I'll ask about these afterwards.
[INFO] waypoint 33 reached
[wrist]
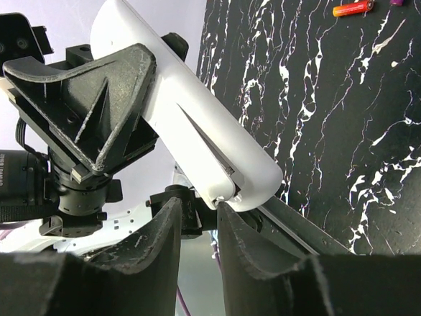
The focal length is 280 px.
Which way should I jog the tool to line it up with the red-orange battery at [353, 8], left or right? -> Should be right.
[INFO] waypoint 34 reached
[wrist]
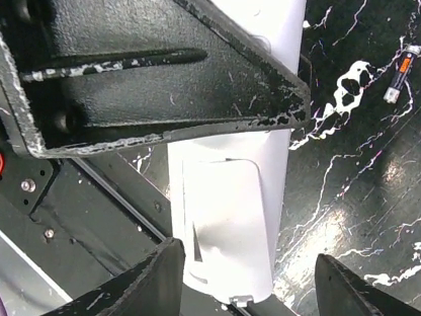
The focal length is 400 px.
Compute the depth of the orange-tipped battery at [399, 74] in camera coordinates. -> 29.9 centimeters, roughly.
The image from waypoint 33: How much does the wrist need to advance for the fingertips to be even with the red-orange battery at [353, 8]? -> That'd be 24.3 centimeters.
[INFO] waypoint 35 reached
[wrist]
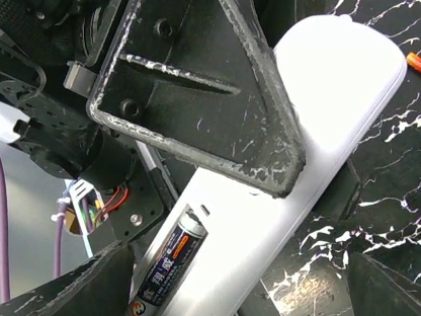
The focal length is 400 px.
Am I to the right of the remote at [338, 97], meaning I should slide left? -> nope
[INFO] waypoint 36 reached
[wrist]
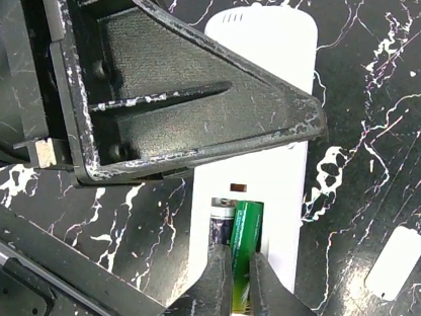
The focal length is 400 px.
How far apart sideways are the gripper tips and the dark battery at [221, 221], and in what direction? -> Roughly 1.0 centimeters to the left.
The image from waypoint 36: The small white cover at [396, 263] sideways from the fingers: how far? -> Roughly 12.3 centimeters to the right for the small white cover at [396, 263].
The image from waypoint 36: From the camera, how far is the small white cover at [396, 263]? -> I'd estimate 32.9 centimeters.
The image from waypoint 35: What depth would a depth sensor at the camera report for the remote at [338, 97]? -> 10.7 centimeters.
